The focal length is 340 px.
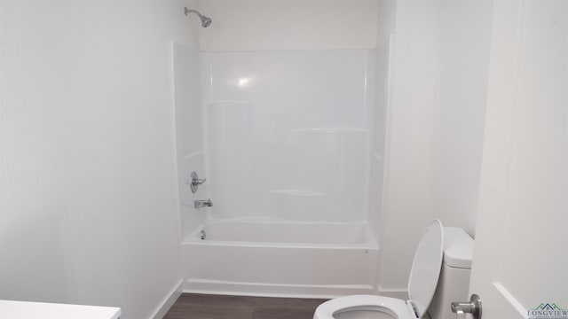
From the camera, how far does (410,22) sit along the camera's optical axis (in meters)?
2.27

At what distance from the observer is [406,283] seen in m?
2.48

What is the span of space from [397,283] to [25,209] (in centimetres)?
228

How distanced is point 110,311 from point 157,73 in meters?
1.76

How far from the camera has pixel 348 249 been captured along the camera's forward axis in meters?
2.58

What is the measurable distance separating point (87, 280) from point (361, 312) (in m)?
1.32

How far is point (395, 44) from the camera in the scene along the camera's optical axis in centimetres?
230

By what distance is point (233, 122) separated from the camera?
3.18 metres

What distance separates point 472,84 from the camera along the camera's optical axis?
1746 millimetres

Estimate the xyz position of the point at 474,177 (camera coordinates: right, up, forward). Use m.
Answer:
(0.94, -0.09, 1.70)

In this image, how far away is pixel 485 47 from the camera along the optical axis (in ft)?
5.29

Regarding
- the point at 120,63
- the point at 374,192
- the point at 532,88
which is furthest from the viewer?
the point at 374,192

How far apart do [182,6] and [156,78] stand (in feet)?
2.55

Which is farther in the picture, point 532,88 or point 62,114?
point 62,114

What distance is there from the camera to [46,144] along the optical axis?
4.29 feet

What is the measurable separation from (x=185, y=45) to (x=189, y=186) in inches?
44.6

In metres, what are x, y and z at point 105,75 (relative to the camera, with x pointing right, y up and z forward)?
(-0.88, 0.41, 1.69)

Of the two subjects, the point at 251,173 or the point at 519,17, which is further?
the point at 251,173

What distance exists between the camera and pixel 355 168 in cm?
312

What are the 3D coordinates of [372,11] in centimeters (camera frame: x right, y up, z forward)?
(76, 129, 296)

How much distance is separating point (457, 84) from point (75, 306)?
2014 mm

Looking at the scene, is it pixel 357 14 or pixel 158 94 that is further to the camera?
pixel 357 14

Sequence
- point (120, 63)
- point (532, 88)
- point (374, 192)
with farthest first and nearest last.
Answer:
point (374, 192)
point (120, 63)
point (532, 88)
